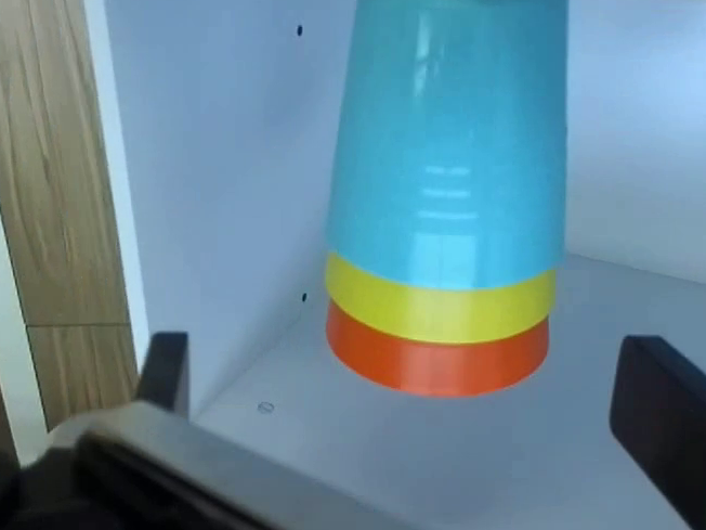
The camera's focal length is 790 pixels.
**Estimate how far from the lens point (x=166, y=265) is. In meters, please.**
roughly 0.320 meters

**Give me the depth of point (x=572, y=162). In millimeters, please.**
roughly 499 millimeters

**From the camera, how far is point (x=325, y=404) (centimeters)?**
roughly 38.4 centimeters

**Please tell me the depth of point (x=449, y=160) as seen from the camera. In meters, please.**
roughly 0.225 meters

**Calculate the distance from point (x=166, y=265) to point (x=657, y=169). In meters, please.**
roughly 0.301 meters

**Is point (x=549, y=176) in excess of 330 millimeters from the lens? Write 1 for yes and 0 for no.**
0

